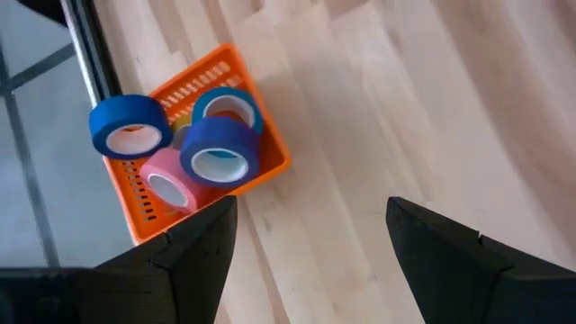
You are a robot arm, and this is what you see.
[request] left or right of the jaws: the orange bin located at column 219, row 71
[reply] left
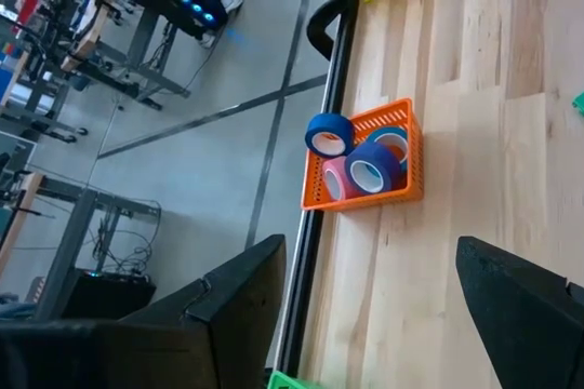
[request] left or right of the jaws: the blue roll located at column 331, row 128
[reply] left
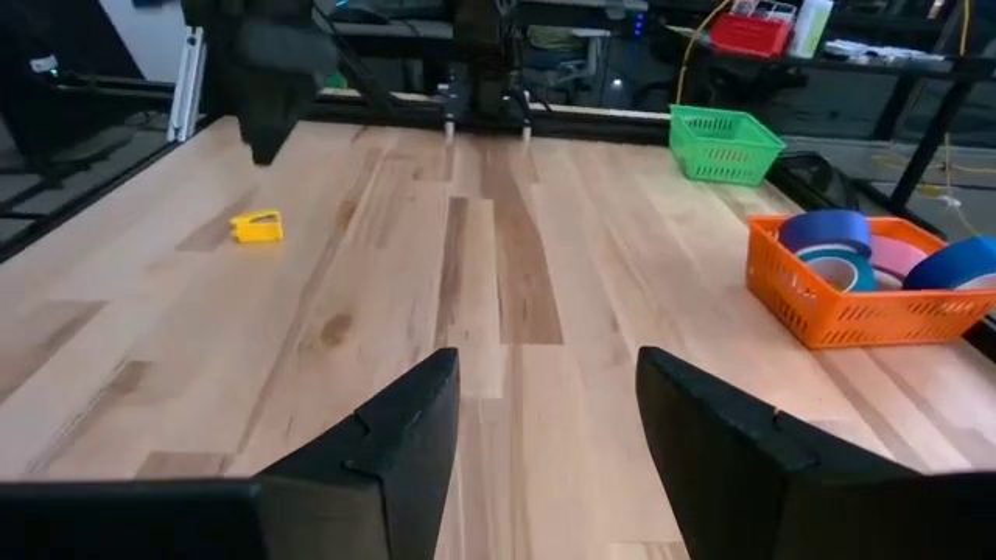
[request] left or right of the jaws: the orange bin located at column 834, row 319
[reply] right
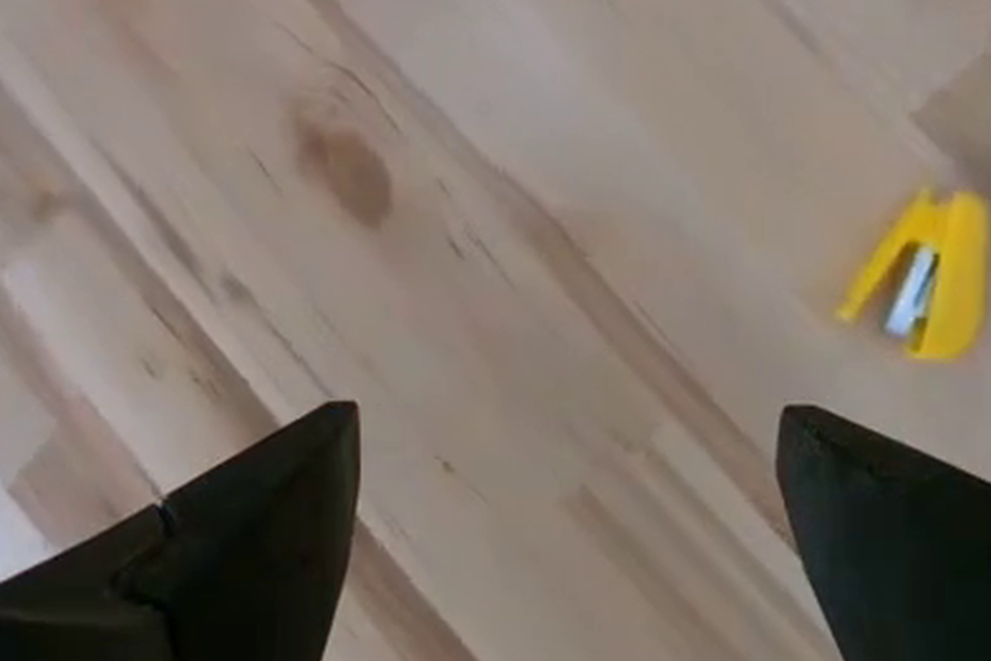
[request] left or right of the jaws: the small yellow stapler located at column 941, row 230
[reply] right
